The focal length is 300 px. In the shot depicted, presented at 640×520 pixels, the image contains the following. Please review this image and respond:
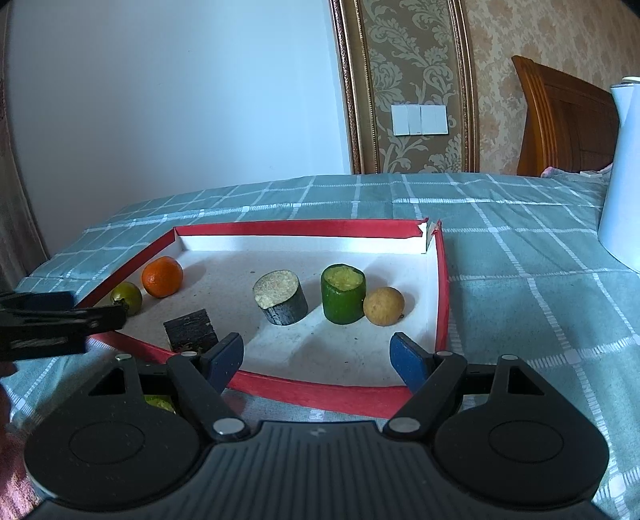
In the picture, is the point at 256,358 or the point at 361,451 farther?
the point at 256,358

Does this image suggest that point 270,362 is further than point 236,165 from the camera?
No

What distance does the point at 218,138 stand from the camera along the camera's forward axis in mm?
821

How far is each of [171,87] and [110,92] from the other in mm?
241

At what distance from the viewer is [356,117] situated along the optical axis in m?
0.730

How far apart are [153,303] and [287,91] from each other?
2.445ft

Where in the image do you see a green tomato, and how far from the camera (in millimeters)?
(127,297), 247 millimeters

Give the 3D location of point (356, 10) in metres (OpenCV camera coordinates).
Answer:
(0.106, -0.688, 0.578)

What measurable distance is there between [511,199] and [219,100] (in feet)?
2.651

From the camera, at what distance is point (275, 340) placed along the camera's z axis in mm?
217

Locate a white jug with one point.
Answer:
(624, 168)

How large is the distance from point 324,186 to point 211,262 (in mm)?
291

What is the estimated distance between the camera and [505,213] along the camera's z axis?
1.194 feet

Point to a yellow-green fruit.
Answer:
(159, 401)

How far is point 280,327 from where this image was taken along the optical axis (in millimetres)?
229

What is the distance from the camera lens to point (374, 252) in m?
0.302

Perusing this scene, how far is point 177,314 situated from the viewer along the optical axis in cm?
25.7

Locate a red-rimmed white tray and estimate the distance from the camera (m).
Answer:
(304,229), 0.318 m

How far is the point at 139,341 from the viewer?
7.02 inches

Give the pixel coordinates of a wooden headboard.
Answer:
(568, 120)

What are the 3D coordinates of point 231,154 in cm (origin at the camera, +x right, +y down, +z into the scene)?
(-26.5, -34.5, 85.0)

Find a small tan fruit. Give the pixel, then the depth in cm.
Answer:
[383, 306], 20.3 cm

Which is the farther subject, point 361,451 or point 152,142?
point 152,142
